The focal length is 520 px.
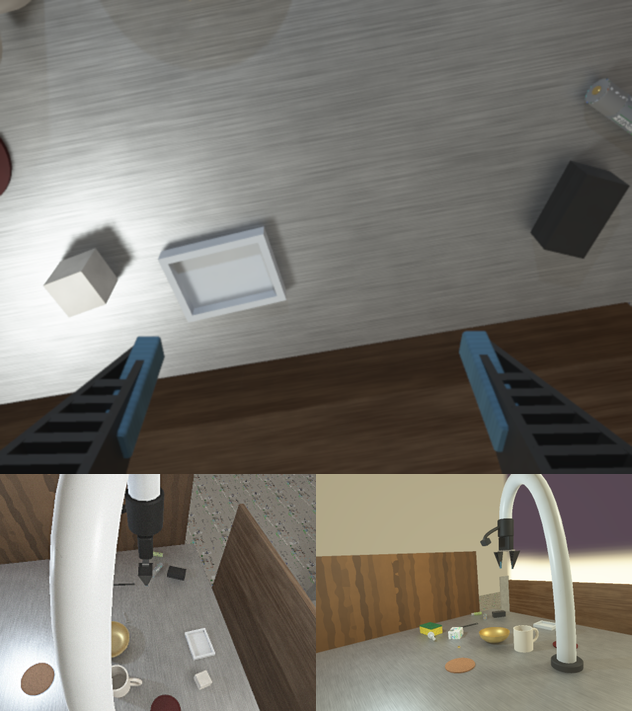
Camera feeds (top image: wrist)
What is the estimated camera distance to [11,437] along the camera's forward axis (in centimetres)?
72.2

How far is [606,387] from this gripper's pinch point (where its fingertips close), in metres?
0.620

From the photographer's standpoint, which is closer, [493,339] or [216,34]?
[216,34]

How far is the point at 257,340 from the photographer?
50.7 cm

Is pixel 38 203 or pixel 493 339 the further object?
pixel 493 339

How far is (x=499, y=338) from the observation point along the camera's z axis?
2.368ft

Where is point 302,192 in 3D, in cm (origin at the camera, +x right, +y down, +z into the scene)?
(-1.1, -3.7, 42.9)

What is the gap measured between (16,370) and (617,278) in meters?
0.590

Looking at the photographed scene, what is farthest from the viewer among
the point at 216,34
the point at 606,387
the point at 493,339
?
the point at 493,339

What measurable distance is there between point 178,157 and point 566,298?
1.256 ft

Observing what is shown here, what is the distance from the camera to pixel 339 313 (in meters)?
0.495

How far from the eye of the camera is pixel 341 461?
60.0 cm

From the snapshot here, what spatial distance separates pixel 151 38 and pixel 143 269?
7.81 inches

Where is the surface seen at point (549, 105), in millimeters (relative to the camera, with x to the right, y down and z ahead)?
(182, -102, 401)

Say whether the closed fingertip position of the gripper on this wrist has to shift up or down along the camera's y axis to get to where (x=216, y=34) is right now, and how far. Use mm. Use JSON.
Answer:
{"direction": "up", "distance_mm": 172}

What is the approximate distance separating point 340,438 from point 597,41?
0.494 m

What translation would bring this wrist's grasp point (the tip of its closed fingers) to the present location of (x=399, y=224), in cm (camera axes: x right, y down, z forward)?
(7.4, -4.0, 31.0)

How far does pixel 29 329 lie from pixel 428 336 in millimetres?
512

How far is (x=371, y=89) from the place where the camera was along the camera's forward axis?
1.275ft

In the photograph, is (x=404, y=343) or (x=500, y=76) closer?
(x=500, y=76)

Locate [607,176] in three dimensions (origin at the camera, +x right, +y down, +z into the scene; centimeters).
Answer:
(23.4, -4.9, 41.4)

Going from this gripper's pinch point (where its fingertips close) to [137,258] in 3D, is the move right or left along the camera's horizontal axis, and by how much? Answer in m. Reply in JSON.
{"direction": "left", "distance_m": 0.157}

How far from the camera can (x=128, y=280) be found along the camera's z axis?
0.464m

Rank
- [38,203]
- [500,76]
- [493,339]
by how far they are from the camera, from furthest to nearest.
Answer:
[493,339]
[38,203]
[500,76]

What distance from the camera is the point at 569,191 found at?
1.365ft

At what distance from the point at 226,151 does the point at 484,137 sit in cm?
20.6

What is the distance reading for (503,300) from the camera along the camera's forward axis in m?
0.496
